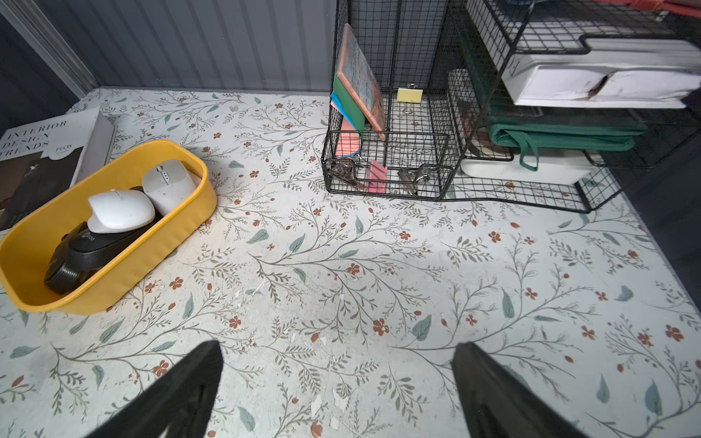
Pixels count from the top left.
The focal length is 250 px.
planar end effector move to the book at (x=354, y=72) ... 20 mm right and 105 mm up
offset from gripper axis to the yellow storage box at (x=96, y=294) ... 294 mm left and 122 mm down
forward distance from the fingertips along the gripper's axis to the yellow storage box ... 157 mm
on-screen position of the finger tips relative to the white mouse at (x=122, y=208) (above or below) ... below
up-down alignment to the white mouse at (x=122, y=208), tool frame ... 45 mm down
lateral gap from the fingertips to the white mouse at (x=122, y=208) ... 278 mm left
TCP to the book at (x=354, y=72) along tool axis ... 425 mm
